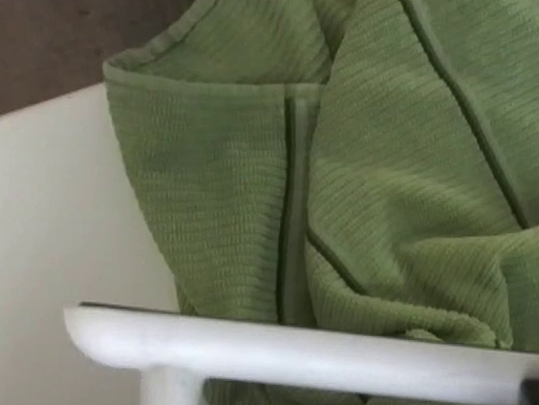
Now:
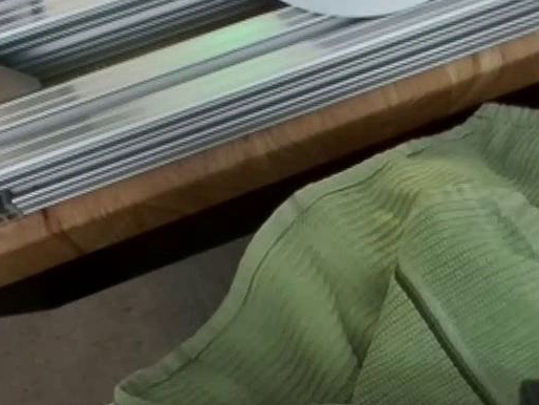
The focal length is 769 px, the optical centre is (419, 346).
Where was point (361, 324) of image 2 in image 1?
[338, 12]
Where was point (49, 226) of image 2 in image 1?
out of view
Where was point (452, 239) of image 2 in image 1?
out of view
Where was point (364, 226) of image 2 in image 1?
out of view
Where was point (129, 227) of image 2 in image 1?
out of view
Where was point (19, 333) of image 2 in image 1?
out of view
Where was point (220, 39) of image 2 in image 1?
out of view
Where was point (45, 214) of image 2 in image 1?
out of view
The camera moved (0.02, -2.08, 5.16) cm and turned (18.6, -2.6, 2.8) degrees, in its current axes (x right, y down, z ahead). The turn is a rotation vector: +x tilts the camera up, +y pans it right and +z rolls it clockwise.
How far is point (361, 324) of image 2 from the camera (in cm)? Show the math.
In image 1: (338, 12)
Lens distortion: small
Corrected for the turn = (338, 12) rotated by (-18.6, 2.6, -2.8) degrees = (369, 284)
Parallax in y = 284 − 324 = -40 px
Pixels from centre = 284 − 346 = -62 px
Depth = (focal length × move down − pixels from centre × move ahead) ÷ parallax = (769 × (-2.08) − (-62) × 5.16) ÷ (-40) = (-1599.52 − (-319.92)) ÷ (-40) = -1279.6 ÷ (-40) = 32.0 cm
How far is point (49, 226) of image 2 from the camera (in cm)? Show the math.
In image 1: out of view, so can't triangulate
Depth ≈ 39.3 cm
